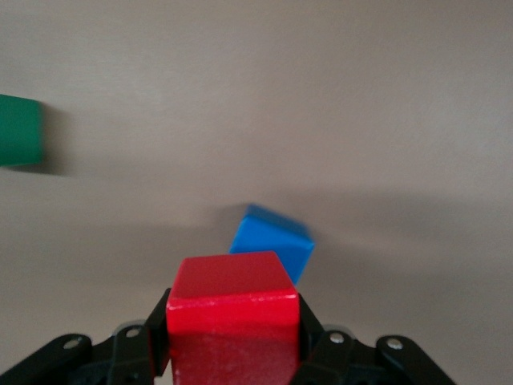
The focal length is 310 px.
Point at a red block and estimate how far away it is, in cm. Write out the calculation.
Location: (234, 304)
Edge pixels: (167, 318), (298, 318)
Size in the image = 298 - 167 = 131 px
Actual size ≈ 5.2 cm
Distance = focal length × actual size / size in the image = 310 × 5.2 / 131 = 12.3 cm
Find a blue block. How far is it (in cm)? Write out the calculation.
Location: (264, 230)
Edge pixels: (240, 225), (308, 258)
Size in the image = √((308 - 240)² + (258 - 225)²) = 76 px
Actual size ≈ 5.0 cm
Distance = focal length × actual size / size in the image = 310 × 5.0 / 76 = 20.4 cm
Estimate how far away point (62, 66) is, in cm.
23.6
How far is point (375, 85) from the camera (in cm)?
22.9
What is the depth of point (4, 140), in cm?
21.1
